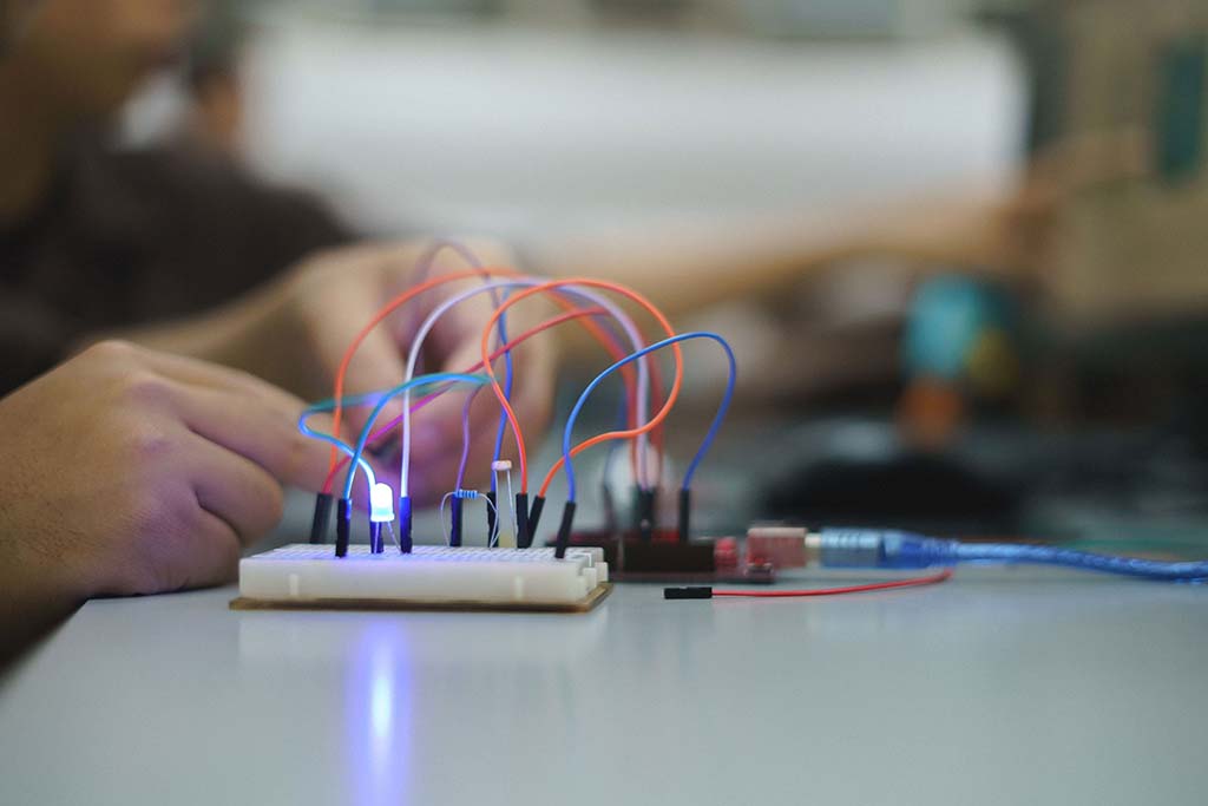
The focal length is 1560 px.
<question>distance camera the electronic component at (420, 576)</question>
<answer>around 353 mm</answer>
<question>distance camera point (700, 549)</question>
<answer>around 389 mm</answer>
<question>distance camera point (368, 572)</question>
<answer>around 354 mm</answer>
